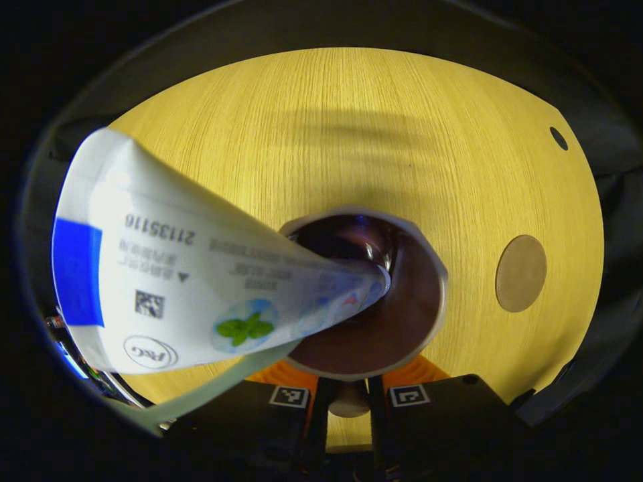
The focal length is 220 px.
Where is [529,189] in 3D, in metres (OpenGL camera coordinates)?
(0.273, 0.084, -0.176)

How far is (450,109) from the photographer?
17.9cm

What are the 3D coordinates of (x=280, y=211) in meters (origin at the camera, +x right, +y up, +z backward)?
(-0.039, 0.031, -0.199)

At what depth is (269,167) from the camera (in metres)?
0.198

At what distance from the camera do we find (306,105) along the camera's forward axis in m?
0.192

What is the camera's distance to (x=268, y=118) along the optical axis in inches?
7.67

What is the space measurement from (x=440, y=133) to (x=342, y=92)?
0.123m

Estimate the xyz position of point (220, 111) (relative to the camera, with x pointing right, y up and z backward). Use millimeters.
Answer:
(-132, 179, -196)

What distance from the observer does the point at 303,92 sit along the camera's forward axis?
0.190m

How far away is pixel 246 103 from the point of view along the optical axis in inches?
7.63

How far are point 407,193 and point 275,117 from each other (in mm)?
169

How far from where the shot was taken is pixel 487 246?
18.5 cm

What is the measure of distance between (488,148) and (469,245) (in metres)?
0.146

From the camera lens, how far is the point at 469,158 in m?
0.183

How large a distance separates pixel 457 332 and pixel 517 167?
0.258 m

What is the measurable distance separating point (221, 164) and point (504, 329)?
414 mm

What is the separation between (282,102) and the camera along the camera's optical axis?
0.193 meters

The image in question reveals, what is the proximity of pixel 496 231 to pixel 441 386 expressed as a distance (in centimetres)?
21.5
